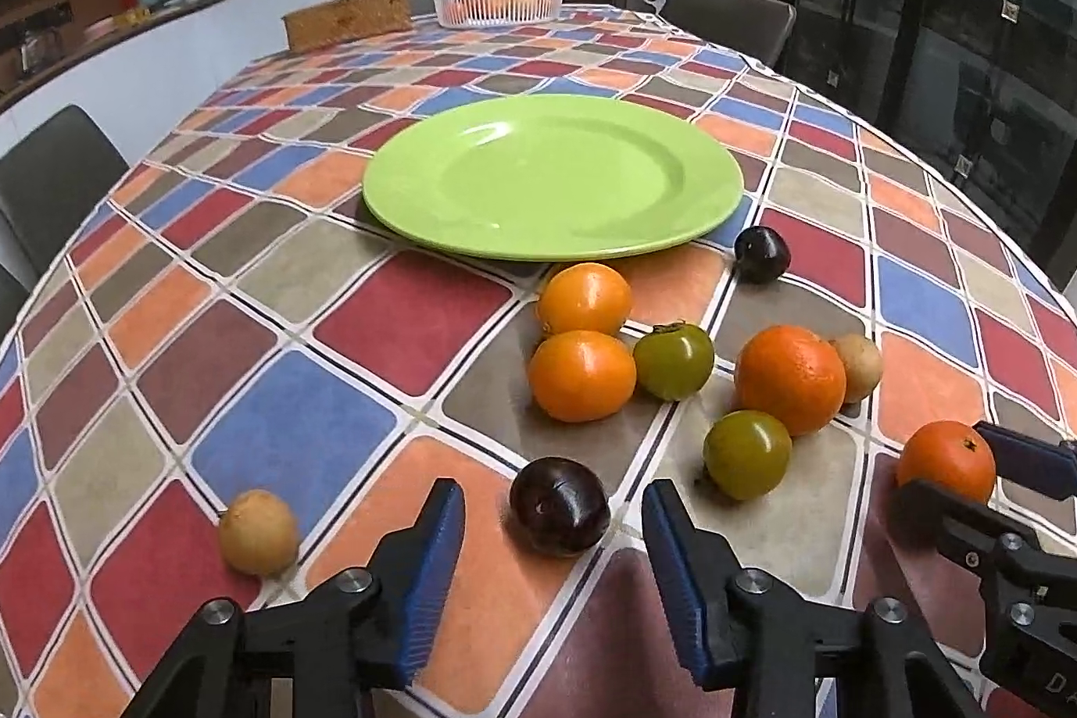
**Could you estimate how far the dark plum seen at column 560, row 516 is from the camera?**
Seen from the camera, the dark plum seen at column 560, row 516 lies at a depth of 12.2 centimeters.

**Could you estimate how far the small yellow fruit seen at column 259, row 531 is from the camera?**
Seen from the camera, the small yellow fruit seen at column 259, row 531 lies at a depth of 11.3 centimeters.

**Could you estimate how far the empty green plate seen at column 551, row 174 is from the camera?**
Seen from the camera, the empty green plate seen at column 551, row 174 lies at a depth of 27.0 centimeters.

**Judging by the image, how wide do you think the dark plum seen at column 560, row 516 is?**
A grasp on the dark plum seen at column 560, row 516 requires a jaw opening of about 2.8 centimeters.

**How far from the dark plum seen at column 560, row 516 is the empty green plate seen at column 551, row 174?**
The 3D distance between the empty green plate seen at column 551, row 174 and the dark plum seen at column 560, row 516 comes to 21.3 centimeters.

